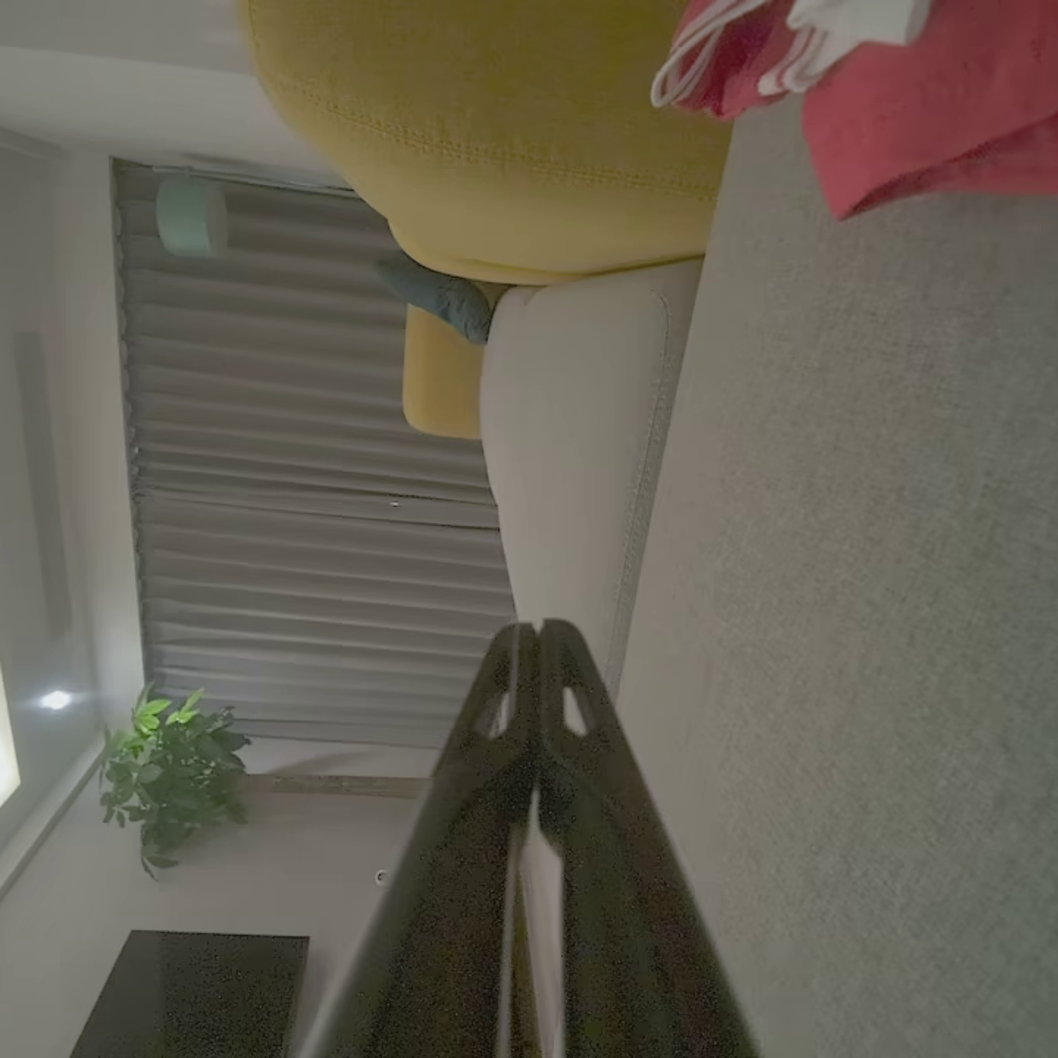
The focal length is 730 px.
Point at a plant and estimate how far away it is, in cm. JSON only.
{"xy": [171, 766], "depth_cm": 337.8}
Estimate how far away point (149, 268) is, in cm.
339.7
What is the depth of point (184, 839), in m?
3.481
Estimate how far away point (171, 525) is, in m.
3.858
